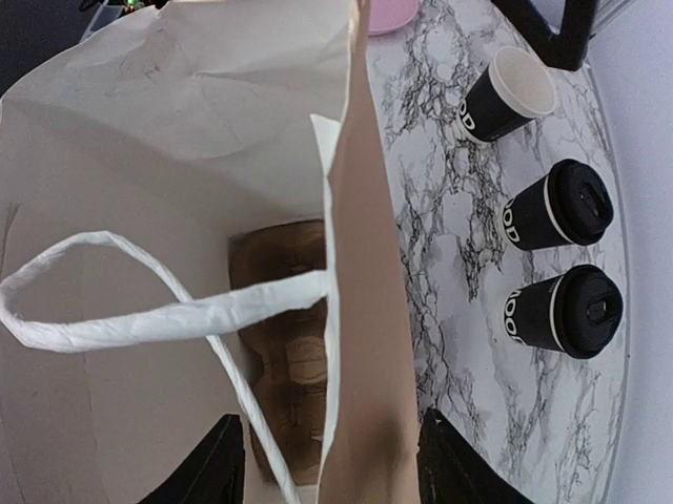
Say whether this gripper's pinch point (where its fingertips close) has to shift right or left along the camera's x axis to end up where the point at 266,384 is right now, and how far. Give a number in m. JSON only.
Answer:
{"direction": "left", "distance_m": 0.056}

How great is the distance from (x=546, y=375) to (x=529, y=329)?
4.70 inches

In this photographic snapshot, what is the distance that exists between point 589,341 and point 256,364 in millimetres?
302

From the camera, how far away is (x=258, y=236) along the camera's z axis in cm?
33.2

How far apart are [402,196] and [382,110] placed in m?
0.107

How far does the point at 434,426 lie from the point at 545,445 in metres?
0.424

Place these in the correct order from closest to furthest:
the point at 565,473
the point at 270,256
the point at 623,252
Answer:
1. the point at 270,256
2. the point at 565,473
3. the point at 623,252

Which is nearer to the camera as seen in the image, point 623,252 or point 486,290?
point 486,290

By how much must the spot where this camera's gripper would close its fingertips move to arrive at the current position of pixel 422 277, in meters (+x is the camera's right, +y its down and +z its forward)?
(0.096, -0.023, 0.271)

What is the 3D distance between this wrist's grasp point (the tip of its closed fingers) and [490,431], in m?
0.349

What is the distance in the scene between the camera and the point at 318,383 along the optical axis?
0.312m

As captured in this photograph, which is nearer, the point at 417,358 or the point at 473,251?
the point at 417,358

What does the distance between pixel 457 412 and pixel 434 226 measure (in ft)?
0.667

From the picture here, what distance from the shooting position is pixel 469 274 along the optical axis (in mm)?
377

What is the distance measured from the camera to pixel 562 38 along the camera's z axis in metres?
0.092

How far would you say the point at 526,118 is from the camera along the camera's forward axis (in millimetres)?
327

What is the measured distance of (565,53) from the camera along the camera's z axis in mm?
96

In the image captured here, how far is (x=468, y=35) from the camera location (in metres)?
0.459

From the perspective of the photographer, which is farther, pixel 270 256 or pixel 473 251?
pixel 473 251

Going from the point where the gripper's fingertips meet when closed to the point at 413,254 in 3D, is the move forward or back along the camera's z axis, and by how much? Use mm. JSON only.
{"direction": "forward", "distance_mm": 274}

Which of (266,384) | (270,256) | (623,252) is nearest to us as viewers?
(266,384)

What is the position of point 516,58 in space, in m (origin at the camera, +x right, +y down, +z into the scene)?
(0.209, -0.211, 0.325)

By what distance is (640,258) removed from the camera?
1.454 feet

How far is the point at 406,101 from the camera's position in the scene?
405 mm

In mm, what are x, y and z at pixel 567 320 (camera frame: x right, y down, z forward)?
(207, 62, 263)

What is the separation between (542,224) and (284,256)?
0.839 feet

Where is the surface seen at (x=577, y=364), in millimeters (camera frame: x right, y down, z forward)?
(335, 155, 389)
